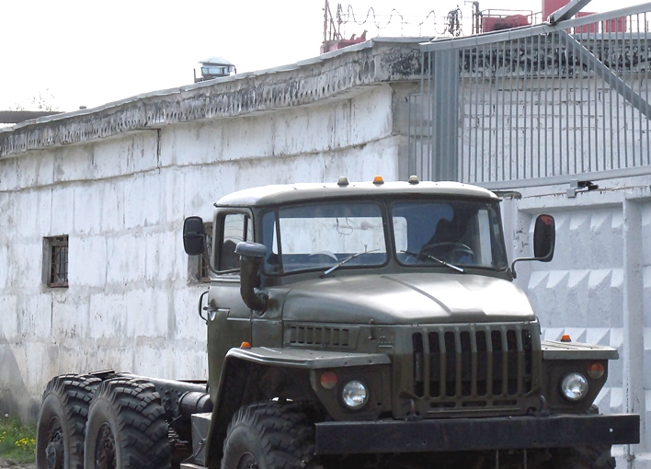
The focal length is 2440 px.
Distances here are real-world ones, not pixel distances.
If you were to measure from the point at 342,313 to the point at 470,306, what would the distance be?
2.31ft

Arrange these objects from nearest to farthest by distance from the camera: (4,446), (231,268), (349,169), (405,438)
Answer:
(405,438) → (231,268) → (349,169) → (4,446)

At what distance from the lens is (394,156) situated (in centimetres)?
1856

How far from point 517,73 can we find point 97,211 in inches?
377

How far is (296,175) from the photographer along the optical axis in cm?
2111

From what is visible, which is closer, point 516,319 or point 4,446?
point 516,319

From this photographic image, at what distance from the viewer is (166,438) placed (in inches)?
615

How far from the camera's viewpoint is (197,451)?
49.7 feet

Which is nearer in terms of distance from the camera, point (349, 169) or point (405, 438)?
point (405, 438)

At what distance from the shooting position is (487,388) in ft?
41.8

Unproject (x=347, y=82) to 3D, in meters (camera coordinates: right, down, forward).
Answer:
(0.17, -1.20, 19.18)

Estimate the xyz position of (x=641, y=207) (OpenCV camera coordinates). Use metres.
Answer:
(2.08, -0.18, 16.04)

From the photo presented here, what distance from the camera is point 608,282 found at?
16420mm

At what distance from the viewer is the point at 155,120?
24.1m

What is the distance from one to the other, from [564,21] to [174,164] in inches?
309

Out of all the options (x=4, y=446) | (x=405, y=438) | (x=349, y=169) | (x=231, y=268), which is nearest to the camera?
(x=405, y=438)

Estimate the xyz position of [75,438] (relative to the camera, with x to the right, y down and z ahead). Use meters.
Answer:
(-1.74, 1.42, 16.97)

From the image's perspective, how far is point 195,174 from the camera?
77.2 ft

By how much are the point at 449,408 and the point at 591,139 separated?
493cm

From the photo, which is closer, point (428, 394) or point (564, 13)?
point (428, 394)

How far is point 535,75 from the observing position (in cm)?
1754

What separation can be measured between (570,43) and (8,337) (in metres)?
13.7

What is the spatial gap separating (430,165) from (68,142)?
9.30 meters
